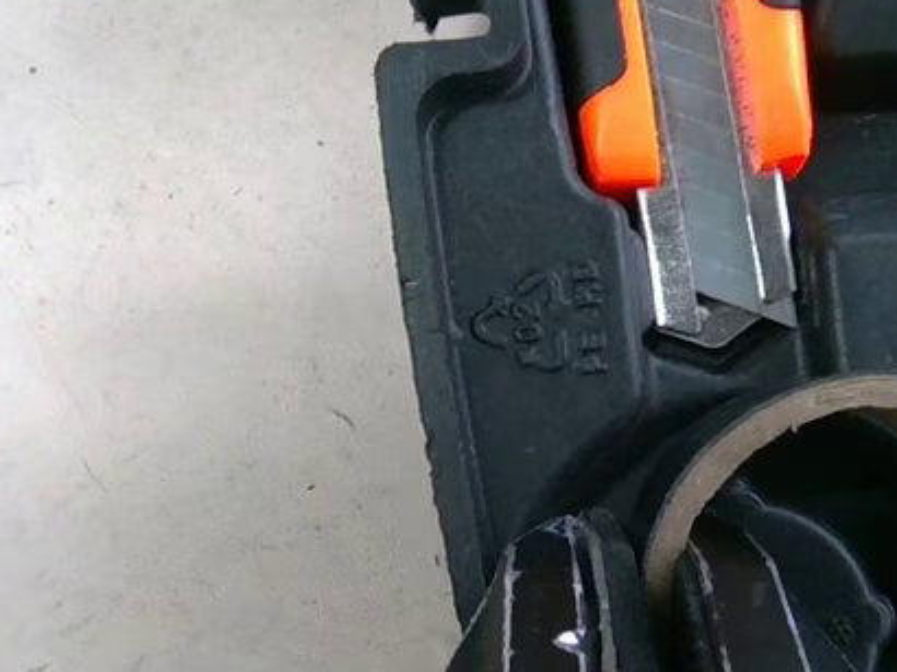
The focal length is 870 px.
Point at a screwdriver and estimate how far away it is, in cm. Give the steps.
Position in the image: (677, 9)
Endpoints: (578, 139), (810, 116)
Apparent span = √((810 − 578)² + (139 − 116)²) = 233 px
Real span ≈ 2.8 cm
Depth = focal length × real span / apparent span = 870 × 2.8 / 233 = 10.5 cm
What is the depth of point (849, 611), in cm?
9.9
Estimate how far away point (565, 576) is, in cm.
7.6
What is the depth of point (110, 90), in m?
0.125
